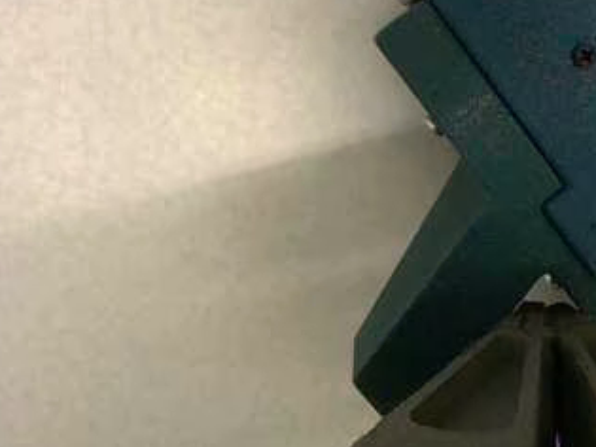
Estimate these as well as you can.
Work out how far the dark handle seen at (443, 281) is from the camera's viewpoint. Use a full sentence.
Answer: Measured from the camera, the dark handle seen at (443, 281) is 0.133 m away.
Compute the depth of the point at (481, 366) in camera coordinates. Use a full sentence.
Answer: Along the camera's viewing axis, the point at (481, 366) is 0.104 m out.
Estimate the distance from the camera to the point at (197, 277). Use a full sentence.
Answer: The distance from the camera to the point at (197, 277) is 0.227 m.
